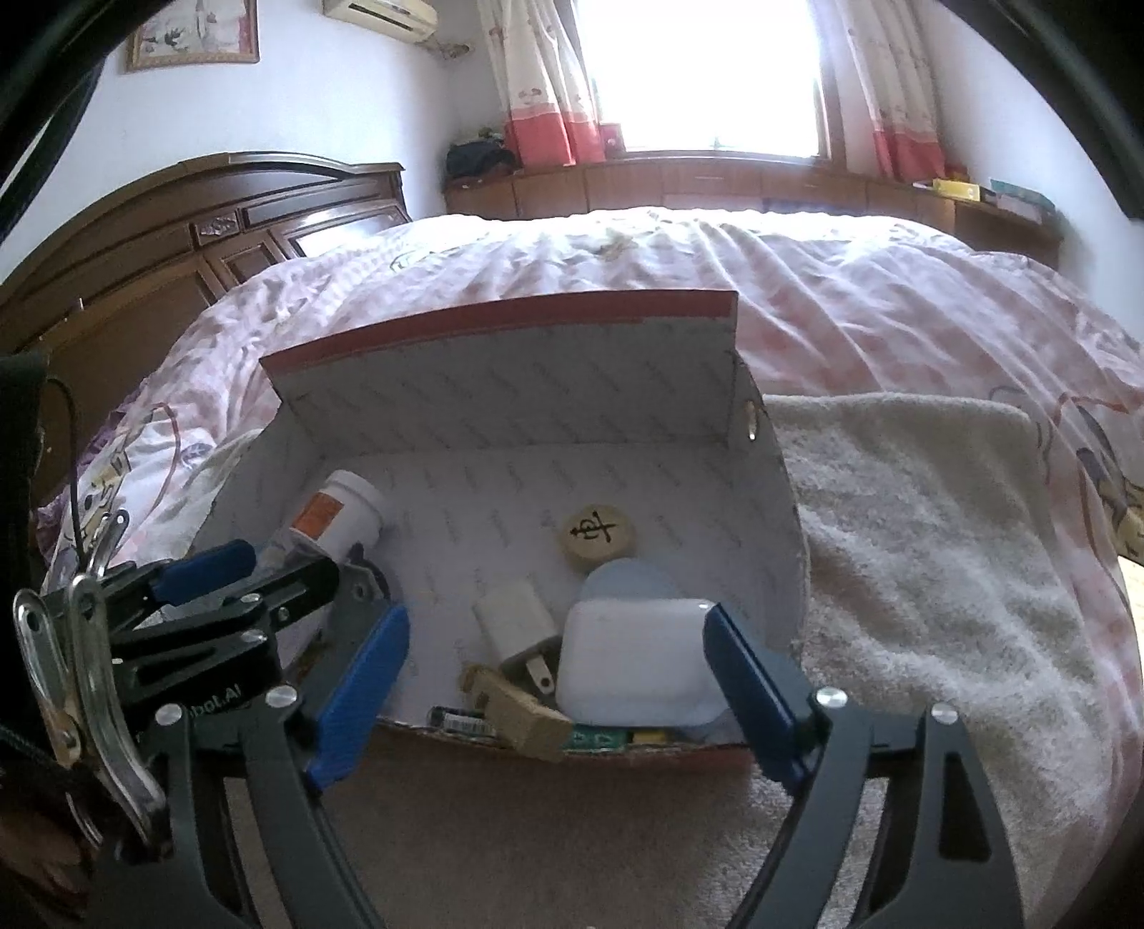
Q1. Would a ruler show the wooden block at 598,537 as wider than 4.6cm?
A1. No

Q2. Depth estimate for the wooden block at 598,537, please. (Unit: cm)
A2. 18.2

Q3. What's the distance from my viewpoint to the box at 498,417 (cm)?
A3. 23.8

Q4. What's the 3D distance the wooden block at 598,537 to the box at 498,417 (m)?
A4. 0.095

